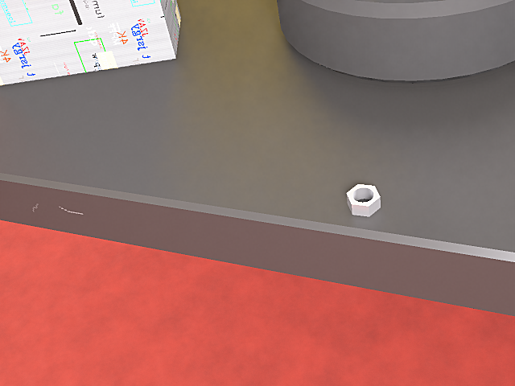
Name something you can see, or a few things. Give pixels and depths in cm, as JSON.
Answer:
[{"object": "nut", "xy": [363, 194], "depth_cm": 21.9}]

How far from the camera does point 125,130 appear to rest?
0.888 ft

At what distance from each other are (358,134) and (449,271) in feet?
0.21

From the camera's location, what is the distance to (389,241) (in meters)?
0.21

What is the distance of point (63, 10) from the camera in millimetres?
287

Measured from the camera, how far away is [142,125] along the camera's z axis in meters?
0.27

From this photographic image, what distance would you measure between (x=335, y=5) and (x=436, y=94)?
0.05 metres

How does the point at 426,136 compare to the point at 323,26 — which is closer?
the point at 426,136

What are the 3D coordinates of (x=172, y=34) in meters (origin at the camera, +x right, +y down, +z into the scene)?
(-0.039, -0.073, 0.304)

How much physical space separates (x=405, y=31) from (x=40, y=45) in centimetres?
16.2

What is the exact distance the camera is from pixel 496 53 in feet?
0.82

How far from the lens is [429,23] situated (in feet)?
0.79

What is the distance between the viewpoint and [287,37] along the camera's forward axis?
29.2 centimetres

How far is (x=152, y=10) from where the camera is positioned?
0.29 metres

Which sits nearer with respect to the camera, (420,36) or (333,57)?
(420,36)

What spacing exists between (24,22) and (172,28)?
2.56 inches

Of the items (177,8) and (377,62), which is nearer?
(377,62)

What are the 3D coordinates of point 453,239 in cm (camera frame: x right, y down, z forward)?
(6.0, 1.4, 20.2)
